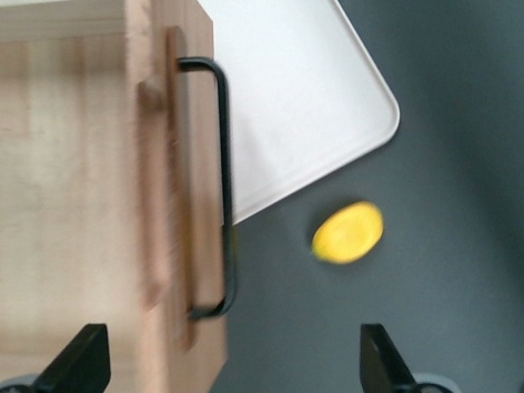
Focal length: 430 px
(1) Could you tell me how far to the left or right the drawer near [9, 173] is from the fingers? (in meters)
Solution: About 0.206 meters to the left, I think.
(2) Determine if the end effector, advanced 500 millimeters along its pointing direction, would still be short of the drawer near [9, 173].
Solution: no
